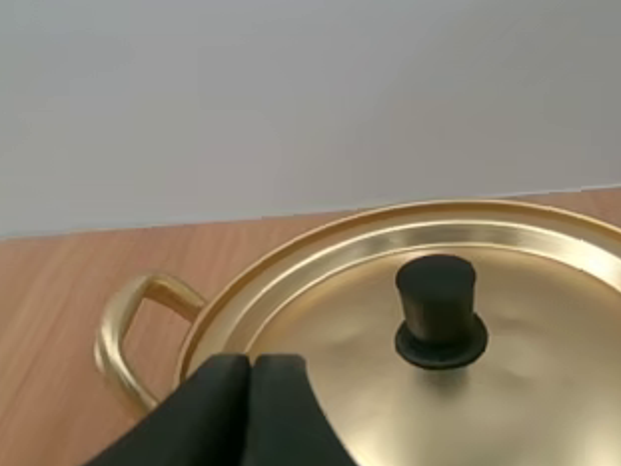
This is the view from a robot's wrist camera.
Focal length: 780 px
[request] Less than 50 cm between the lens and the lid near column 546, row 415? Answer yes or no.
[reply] Yes.
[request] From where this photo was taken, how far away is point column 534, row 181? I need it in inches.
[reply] Roughly 16.8 in.
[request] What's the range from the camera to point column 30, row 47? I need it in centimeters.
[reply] Roughly 39.7 cm.
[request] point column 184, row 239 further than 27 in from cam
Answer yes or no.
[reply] No.
